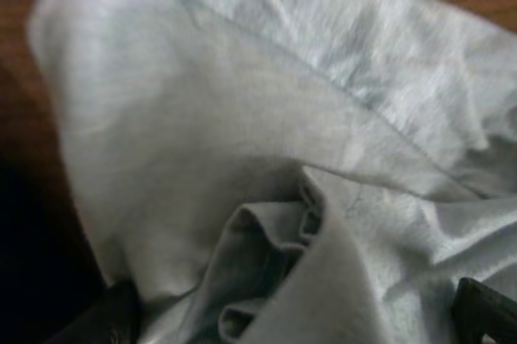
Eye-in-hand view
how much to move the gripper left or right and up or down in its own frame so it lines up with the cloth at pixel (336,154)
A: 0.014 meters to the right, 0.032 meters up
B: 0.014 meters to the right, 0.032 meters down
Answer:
A
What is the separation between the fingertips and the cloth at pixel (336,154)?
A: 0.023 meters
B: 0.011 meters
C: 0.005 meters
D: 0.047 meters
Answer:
D
